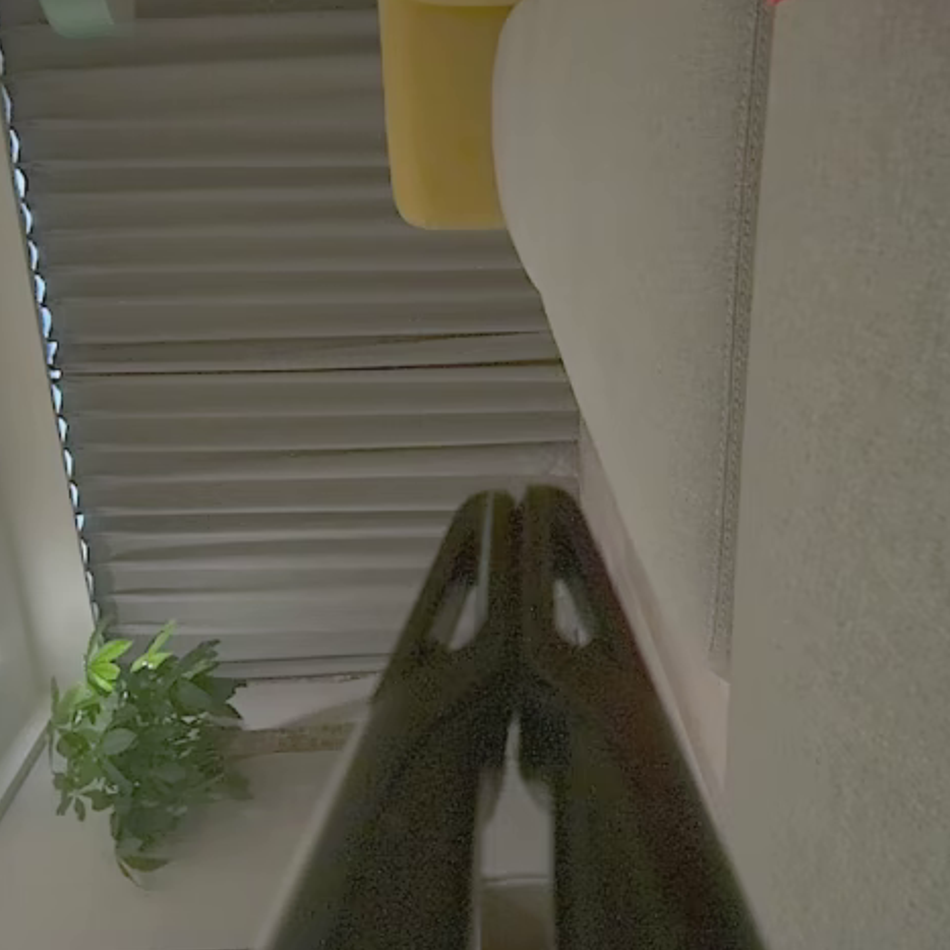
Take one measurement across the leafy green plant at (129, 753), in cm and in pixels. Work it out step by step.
Physical span ≈ 72.6 cm
Edge pixels: (59, 812), (223, 675)
Span in the image = √((223 - 59)² + (812 - 675)²) = 214 px
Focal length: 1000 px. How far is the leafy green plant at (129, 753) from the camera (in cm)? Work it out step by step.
Distance from the camera = focal length · physical span / span in the image = 1000 · 72.6 / 214 = 339.3 cm
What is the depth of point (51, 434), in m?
3.870
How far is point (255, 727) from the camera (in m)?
3.762
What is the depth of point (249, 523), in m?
4.104
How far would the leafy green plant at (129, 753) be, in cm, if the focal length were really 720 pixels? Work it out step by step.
Distance from the camera = focal length · physical span / span in the image = 720 · 72.6 / 214 = 244.3 cm
